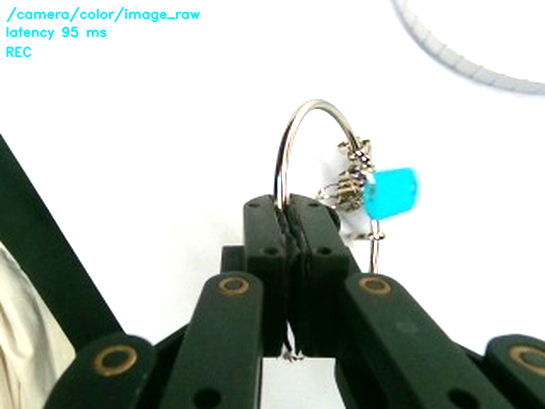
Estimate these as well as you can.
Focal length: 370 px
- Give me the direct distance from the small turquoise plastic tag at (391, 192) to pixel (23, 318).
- roughly 13 inches
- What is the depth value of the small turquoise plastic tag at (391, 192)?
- roughly 7 inches
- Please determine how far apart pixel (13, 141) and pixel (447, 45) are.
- roughly 11 inches
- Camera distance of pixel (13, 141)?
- roughly 10 inches
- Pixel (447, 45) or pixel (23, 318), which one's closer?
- pixel (447, 45)
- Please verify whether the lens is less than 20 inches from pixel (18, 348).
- yes
